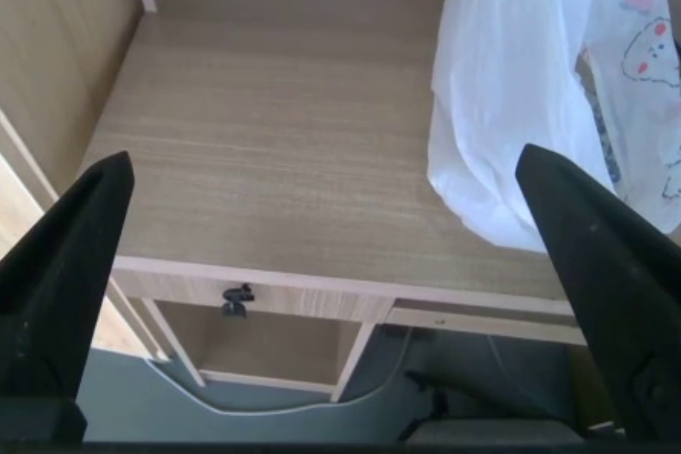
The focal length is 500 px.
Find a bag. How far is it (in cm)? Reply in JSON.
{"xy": [552, 71], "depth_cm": 34.9}
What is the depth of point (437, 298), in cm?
41.4
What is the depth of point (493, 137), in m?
0.395
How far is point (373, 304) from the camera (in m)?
0.496
